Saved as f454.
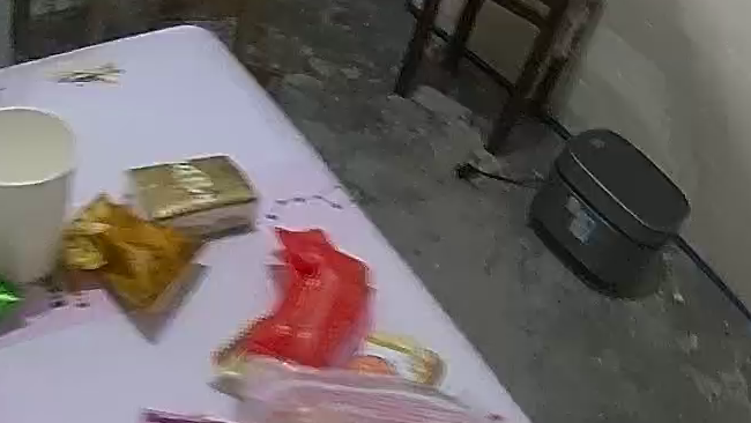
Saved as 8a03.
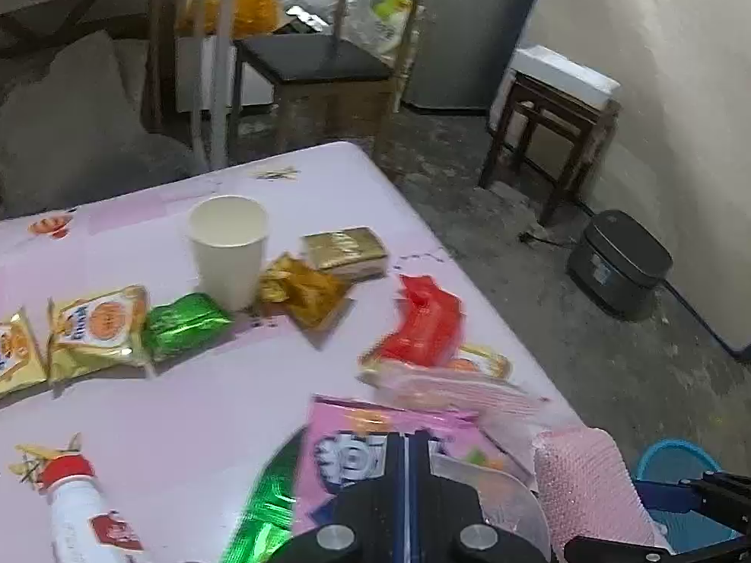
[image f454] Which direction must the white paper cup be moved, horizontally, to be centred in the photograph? right
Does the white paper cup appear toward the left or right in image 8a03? left
